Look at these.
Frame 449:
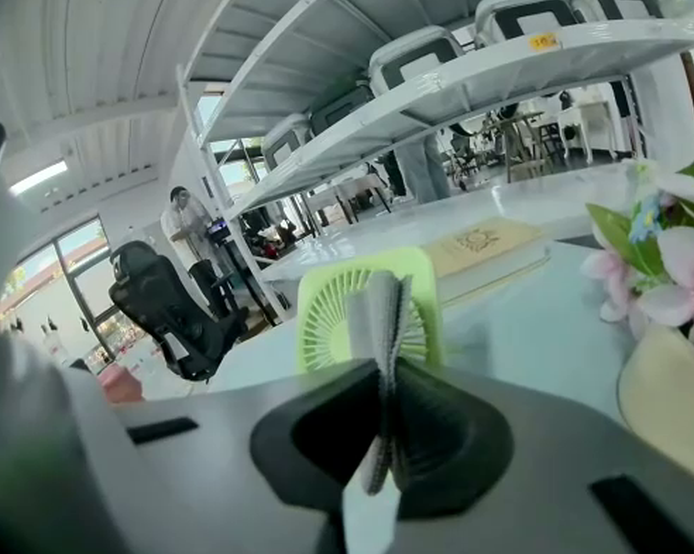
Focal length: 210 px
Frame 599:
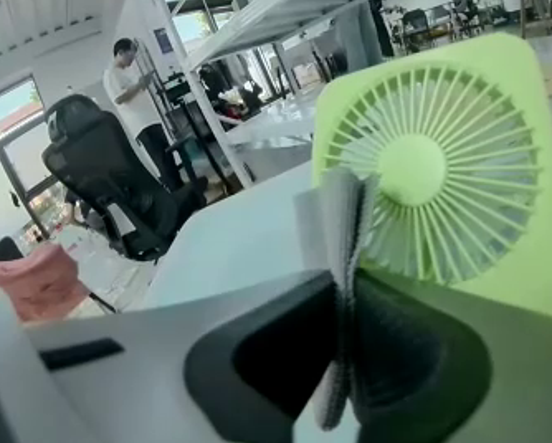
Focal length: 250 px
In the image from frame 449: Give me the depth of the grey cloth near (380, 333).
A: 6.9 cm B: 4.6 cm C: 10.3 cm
C
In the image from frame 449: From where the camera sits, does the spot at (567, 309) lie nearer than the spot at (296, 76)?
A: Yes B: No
A
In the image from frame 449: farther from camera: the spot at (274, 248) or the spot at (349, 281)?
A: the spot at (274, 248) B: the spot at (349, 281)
A
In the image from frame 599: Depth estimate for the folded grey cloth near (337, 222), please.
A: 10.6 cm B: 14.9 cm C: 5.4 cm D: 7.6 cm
A
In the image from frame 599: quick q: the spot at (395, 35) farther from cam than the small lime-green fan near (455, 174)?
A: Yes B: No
A
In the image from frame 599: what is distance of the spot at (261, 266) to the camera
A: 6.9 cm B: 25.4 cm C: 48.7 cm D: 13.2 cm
B
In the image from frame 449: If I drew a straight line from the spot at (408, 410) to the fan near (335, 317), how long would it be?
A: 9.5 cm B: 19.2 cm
A
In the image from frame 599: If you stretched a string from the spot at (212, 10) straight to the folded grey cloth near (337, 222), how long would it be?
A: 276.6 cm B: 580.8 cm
B
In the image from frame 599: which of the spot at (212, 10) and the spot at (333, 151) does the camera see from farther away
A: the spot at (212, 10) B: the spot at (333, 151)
A
